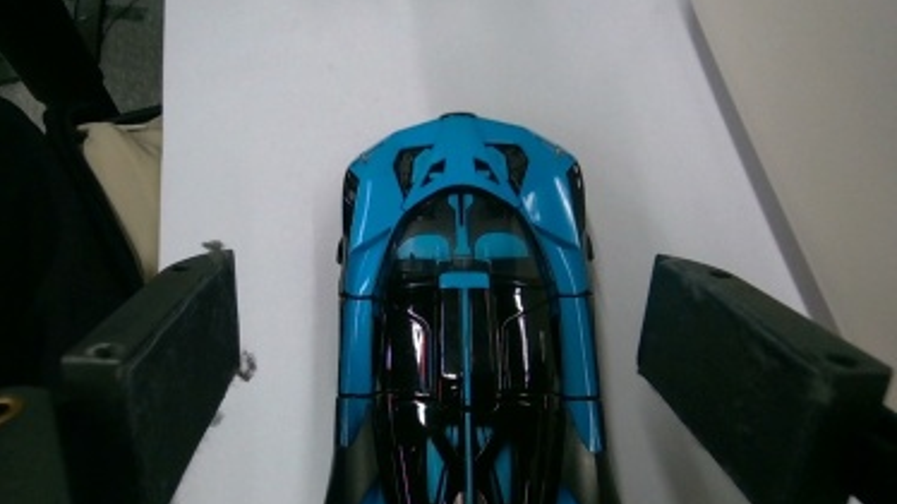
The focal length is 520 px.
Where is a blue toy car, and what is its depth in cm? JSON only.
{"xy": [471, 430], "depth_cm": 11.3}
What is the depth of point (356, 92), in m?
0.19
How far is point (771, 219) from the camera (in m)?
0.15
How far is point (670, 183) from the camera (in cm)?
16.3
